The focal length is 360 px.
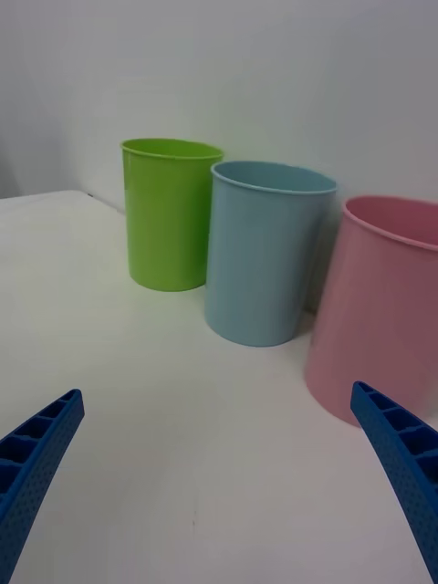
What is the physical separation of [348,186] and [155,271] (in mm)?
322

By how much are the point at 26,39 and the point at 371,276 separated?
1.143m

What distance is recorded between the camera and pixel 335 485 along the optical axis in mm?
339

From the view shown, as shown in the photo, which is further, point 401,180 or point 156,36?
point 156,36

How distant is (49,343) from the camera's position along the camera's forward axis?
475 mm

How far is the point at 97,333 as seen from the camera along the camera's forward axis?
502 mm

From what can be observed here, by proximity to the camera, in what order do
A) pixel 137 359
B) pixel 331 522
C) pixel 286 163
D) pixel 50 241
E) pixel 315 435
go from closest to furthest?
pixel 331 522, pixel 315 435, pixel 137 359, pixel 286 163, pixel 50 241

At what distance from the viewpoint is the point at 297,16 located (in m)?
0.463

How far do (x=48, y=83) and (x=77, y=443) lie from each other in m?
0.996

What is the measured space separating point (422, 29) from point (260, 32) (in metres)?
0.220

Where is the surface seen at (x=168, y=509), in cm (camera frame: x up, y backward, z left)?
(-18.5, -30.6, 4.0)

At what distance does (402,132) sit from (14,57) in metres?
1.147

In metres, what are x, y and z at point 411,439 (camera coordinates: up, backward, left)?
(-0.045, -0.110, -0.061)

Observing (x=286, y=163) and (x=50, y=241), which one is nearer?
(x=286, y=163)

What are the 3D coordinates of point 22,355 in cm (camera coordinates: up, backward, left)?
(-7.7, -45.0, 24.3)

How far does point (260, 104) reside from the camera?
54.1 centimetres

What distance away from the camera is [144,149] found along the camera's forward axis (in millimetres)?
608

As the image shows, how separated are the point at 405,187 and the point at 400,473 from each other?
427 millimetres

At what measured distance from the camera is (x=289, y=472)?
0.348 m

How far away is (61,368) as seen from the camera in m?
0.437

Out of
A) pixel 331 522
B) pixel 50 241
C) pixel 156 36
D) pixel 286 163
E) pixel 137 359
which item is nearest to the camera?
pixel 331 522

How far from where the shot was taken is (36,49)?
37.33 inches

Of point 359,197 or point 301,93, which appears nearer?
point 359,197
